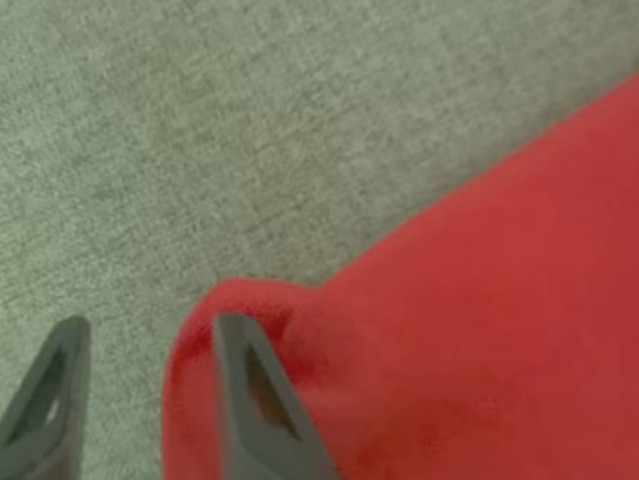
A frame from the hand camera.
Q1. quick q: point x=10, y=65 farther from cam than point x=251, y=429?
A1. yes

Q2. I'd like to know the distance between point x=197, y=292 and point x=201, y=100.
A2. 0.031 metres

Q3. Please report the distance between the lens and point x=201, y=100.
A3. 0.118 metres

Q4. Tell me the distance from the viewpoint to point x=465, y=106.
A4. 0.120 metres

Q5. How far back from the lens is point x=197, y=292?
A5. 0.115 metres

